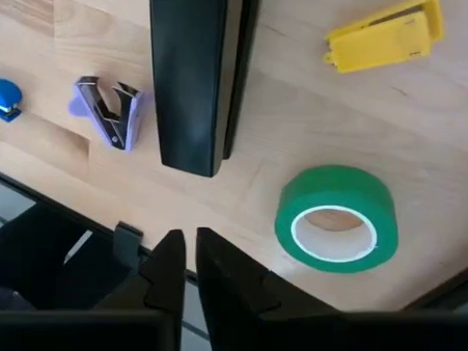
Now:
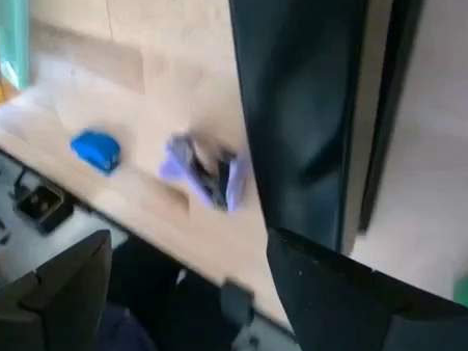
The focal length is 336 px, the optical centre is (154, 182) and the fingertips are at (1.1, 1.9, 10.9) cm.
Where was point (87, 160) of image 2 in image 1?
out of view
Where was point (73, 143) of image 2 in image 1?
out of view
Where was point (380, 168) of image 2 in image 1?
[238, 106]
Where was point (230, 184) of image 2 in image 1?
[130, 119]
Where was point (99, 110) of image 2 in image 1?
[1, 54]
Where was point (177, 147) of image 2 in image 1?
[86, 85]
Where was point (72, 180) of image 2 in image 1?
out of view
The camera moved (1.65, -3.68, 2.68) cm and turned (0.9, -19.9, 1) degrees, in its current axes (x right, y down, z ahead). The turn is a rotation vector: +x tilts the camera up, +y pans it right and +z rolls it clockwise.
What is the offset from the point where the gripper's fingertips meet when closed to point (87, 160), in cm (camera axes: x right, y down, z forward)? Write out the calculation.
Match in image 1: out of view, so can't triangulate
Depth ~ 26.1 cm
Right of the camera = (x - centre x) * depth / focal length = (87 - 154) * 26.1 / 336 = -5.2 cm
Down from the camera = (y - centre y) * depth / focal length = (160 - 182) * 26.1 / 336 = -1.7 cm
From the fingertips = (right, down, depth) - fingertips = (-5.2, -1.7, 26.1) - (1.1, 1.9, 10.9) = (-6.3, -3.6, 15.2) cm
Is that point where the fingertips would close? no
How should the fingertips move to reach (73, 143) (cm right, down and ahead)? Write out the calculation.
Match in image 1: out of view, so can't triangulate
Depth ~ 25.8 cm
Right of the camera = (x - centre x) * depth / focal length = (73 - 154) * 25.8 / 336 = -6.2 cm
Down from the camera = (y - centre y) * depth / focal length = (143 - 182) * 25.8 / 336 = -3.0 cm
From the fingertips = (right, down, depth) - fingertips = (-6.2, -3.0, 25.8) - (1.1, 1.9, 10.9) = (-7.3, -4.9, 14.9) cm
Is that point where the fingertips would close? no
